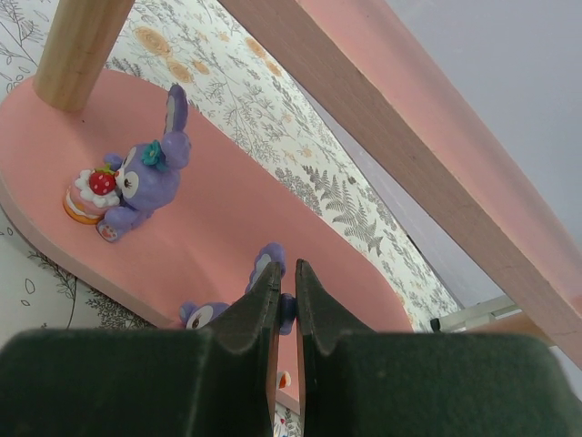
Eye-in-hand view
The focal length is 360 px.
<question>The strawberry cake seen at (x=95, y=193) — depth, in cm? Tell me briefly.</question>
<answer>Looking through the camera, the strawberry cake seen at (x=95, y=193) is about 18.4 centimetres away.</answer>
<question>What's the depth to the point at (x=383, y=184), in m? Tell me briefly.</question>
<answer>Measured from the camera, the point at (x=383, y=184) is 0.578 metres away.</answer>
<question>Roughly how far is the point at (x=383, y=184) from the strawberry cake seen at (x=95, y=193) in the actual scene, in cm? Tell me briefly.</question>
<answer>Between the point at (x=383, y=184) and the strawberry cake seen at (x=95, y=193), the distance is 46.9 centimetres.</answer>
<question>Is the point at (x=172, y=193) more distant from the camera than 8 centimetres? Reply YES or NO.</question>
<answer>YES.</answer>
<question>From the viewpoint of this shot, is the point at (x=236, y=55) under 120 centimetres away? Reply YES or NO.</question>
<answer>YES.</answer>
